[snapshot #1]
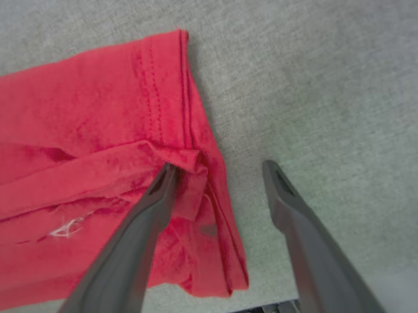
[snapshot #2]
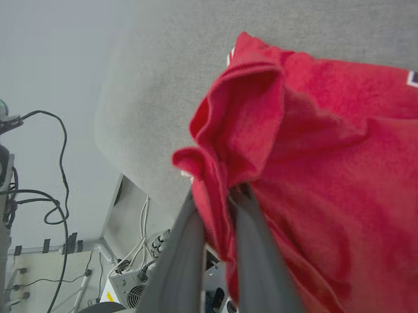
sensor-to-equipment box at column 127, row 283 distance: 95.6 centimetres
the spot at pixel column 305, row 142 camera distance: 13.0 centimetres
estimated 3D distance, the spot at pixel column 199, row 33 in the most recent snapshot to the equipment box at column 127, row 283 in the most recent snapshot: 105.4 centimetres
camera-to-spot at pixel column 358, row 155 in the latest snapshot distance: 12.1 centimetres
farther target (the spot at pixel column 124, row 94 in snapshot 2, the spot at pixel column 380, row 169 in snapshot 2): the spot at pixel column 124, row 94 in snapshot 2
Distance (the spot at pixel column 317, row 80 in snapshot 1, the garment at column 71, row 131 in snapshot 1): 11.3 centimetres
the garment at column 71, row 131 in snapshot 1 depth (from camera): 10.0 centimetres
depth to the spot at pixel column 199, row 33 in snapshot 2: 27.9 centimetres
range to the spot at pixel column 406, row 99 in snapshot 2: 11.7 centimetres
